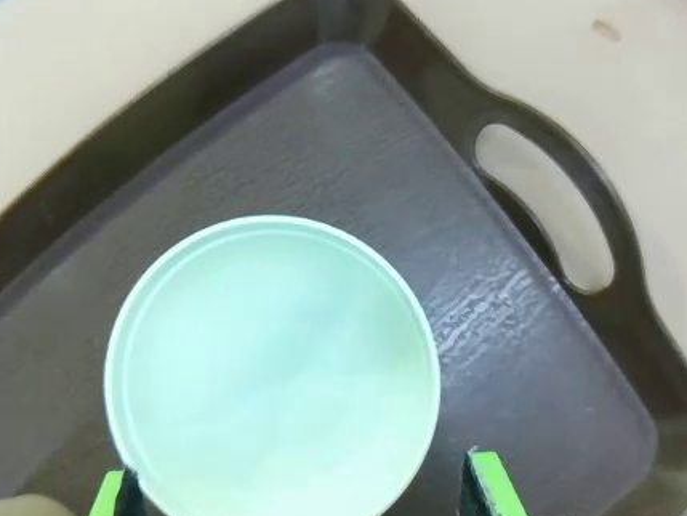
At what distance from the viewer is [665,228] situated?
246mm

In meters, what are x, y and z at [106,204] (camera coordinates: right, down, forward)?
(-0.111, -0.027, 0.257)

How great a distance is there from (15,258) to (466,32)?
0.24 metres

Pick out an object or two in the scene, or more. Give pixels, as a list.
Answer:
- mint green bowl (274,378)

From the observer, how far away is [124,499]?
0.12 meters

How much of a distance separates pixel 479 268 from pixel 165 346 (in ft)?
0.43

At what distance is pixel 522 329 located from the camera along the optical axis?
0.779 feet

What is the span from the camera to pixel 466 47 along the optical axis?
0.27m

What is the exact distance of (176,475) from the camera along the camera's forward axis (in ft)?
0.62

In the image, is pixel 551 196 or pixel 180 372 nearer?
pixel 180 372

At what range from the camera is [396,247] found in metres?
0.25

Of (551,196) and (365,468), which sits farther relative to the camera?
(551,196)

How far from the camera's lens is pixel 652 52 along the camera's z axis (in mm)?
261

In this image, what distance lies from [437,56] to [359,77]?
4.1 centimetres

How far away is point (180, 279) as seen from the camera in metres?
0.20

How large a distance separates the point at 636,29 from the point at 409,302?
8.06 inches

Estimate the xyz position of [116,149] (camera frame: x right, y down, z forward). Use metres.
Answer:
(-0.102, -0.050, 0.246)
